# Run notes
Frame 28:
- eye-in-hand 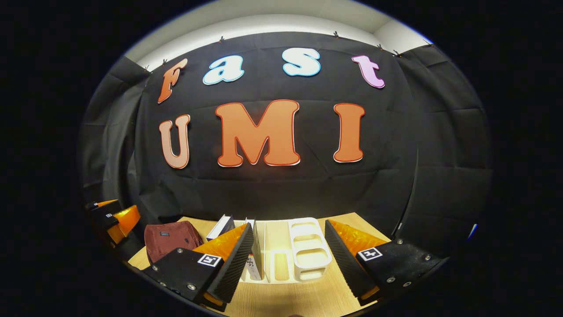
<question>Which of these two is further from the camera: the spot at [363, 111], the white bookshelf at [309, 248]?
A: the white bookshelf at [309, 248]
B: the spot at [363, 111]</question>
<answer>B</answer>
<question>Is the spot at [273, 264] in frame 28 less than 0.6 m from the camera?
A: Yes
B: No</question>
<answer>A</answer>
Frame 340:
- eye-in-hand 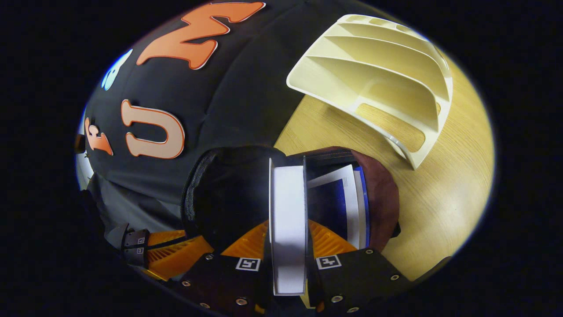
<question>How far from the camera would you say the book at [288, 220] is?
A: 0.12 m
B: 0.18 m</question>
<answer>A</answer>
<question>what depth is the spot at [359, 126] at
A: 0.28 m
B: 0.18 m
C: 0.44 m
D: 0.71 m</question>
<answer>A</answer>
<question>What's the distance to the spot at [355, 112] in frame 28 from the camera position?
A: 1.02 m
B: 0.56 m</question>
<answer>B</answer>
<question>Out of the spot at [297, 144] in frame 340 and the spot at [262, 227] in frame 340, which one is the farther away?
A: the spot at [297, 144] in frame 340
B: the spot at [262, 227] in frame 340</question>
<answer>A</answer>
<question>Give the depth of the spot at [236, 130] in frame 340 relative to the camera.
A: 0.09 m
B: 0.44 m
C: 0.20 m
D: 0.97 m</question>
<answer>B</answer>
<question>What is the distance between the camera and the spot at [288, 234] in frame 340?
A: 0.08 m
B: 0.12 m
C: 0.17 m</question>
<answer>B</answer>
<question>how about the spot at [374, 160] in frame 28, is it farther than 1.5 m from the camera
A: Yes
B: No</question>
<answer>B</answer>
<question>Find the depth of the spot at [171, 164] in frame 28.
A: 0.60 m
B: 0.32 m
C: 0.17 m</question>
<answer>A</answer>
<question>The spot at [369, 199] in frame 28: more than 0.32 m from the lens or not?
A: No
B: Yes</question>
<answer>B</answer>
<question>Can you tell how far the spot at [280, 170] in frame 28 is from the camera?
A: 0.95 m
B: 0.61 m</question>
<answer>B</answer>
